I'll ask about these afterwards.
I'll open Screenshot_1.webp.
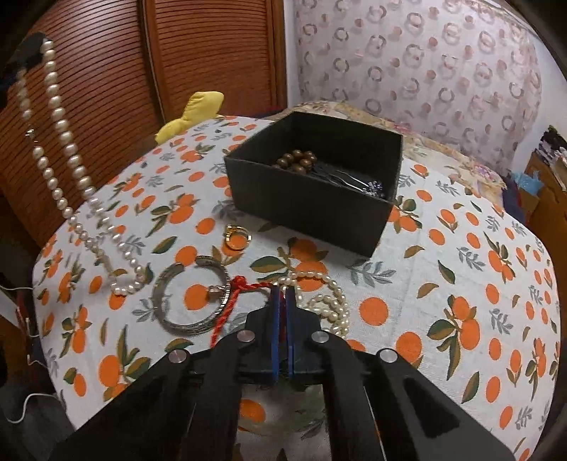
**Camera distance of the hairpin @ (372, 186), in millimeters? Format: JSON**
{"estimate_mm": 189}

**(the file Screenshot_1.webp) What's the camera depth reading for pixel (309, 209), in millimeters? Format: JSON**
{"estimate_mm": 153}

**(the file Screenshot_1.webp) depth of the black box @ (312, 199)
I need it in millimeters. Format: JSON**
{"estimate_mm": 145}

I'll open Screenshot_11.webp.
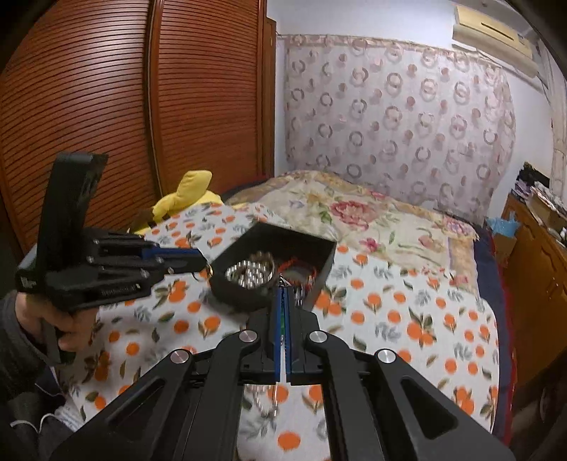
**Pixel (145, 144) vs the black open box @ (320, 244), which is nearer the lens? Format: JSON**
{"estimate": "black open box @ (320, 244)"}

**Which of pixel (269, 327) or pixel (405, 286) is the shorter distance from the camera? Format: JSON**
{"estimate": "pixel (269, 327)"}

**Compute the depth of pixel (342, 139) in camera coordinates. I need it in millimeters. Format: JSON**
{"estimate_mm": 1887}

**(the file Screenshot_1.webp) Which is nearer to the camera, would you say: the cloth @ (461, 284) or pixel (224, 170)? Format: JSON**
{"estimate": "cloth @ (461, 284)"}

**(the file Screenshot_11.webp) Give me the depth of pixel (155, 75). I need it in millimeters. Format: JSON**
{"estimate_mm": 573}

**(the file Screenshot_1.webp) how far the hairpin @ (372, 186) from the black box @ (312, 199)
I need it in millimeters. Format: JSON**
{"estimate_mm": 82}

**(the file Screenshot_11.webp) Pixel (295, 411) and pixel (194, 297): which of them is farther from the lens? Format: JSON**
{"estimate": "pixel (194, 297)"}

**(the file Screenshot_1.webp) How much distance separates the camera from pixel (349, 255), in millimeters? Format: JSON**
{"estimate_mm": 163}

